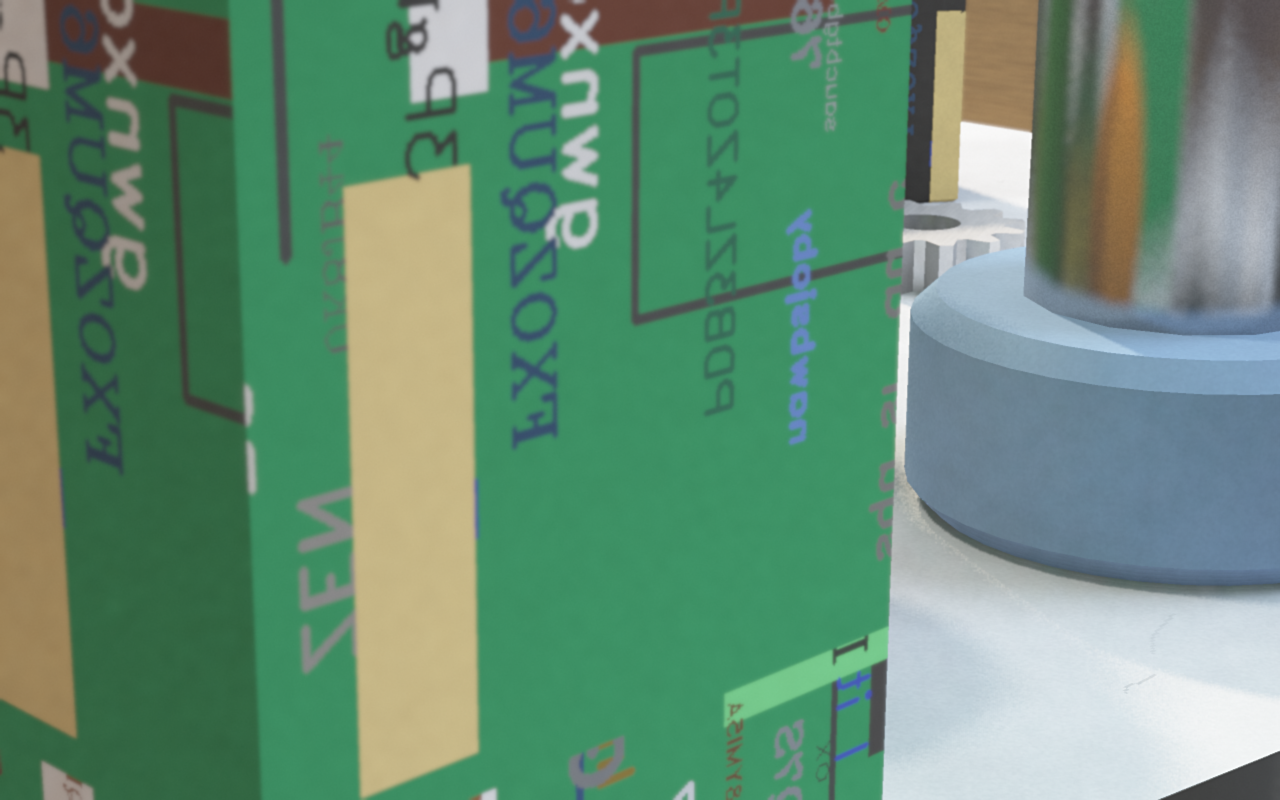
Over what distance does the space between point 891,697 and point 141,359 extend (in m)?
0.199

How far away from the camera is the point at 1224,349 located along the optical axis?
1.225 feet

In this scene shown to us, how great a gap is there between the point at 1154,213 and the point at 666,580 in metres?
0.218

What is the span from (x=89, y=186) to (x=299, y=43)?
0.061ft

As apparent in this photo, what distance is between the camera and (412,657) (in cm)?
16.1

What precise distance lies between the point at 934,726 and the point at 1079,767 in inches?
0.82

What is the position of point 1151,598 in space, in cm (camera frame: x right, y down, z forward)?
(7.5, 2.9, 37.3)

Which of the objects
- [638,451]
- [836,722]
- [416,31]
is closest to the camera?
[416,31]

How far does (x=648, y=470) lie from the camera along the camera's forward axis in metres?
0.173

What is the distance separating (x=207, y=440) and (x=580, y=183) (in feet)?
0.099

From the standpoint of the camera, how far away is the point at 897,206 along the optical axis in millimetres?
187

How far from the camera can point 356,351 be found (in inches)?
6.00

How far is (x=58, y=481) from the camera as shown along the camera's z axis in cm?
16.4

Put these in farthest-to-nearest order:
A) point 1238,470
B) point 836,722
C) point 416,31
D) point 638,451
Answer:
1. point 1238,470
2. point 836,722
3. point 638,451
4. point 416,31

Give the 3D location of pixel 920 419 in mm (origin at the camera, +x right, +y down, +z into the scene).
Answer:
(45, 3, 401)

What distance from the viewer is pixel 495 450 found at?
0.163 m

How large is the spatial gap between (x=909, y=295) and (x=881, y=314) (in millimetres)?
358

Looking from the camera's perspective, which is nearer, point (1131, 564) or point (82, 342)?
point (82, 342)

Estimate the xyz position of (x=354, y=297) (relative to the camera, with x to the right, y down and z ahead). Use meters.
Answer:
(-0.017, -0.006, 0.151)

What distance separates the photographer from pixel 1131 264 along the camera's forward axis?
38.1 centimetres

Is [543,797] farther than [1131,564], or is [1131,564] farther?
[1131,564]

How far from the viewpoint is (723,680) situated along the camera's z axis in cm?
18.4
